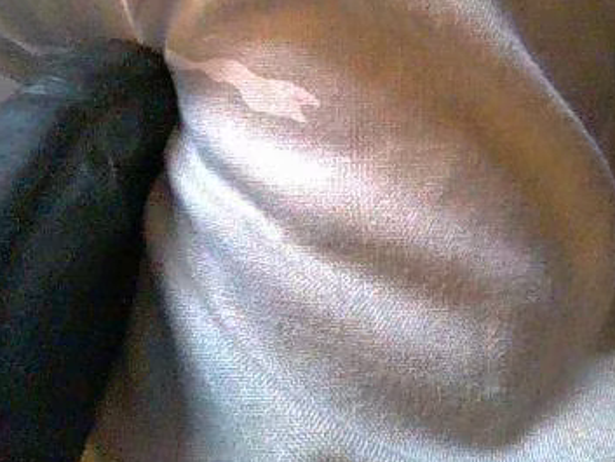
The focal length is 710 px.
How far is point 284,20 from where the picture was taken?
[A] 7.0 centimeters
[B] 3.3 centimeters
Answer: A
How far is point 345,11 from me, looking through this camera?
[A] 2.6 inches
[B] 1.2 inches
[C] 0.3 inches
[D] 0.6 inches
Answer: A
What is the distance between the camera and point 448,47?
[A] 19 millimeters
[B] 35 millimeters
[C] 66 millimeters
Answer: C
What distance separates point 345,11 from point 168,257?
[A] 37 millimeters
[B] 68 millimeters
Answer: A
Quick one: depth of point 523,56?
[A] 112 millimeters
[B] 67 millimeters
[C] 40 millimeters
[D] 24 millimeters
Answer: B
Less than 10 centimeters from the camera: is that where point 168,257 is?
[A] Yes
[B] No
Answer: A
